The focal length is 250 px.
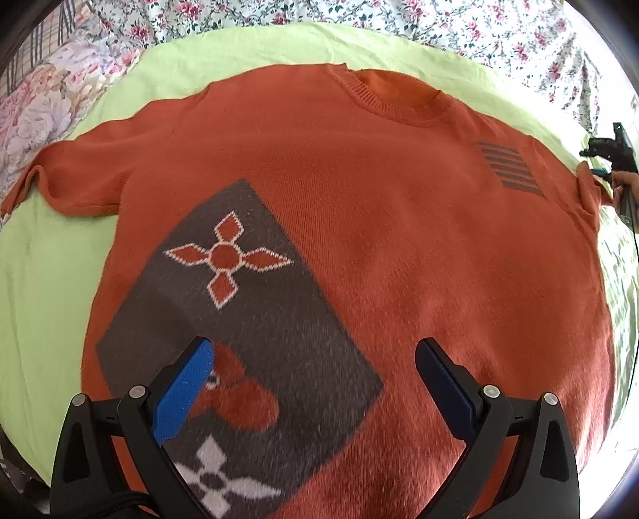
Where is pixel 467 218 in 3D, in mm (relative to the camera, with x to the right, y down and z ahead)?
(130, -43, 179)

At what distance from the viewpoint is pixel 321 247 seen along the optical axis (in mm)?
153

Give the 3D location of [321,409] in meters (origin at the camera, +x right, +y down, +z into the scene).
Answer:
(0.003, 0.072, 0.112)

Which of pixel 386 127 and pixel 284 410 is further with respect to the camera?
pixel 386 127

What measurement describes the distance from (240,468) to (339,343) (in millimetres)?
92

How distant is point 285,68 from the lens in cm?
25.2

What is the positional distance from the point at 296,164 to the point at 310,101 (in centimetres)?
10.9

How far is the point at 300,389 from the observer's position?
117 millimetres

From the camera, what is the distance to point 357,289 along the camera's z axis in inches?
5.71

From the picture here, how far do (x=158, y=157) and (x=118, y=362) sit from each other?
0.167 meters

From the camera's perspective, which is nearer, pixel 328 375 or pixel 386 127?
pixel 328 375

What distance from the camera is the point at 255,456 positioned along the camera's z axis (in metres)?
0.100

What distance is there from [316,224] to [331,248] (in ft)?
0.063

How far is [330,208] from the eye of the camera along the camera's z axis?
0.544 feet

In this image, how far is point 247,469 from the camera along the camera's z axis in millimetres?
97

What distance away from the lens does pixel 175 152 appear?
0.176m

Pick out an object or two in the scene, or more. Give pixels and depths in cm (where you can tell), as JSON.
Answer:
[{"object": "orange knitted sweater", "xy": [399, 248], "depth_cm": 16.1}, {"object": "green sheet", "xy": [43, 288]}]

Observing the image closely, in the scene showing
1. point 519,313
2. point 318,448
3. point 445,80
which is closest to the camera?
point 318,448
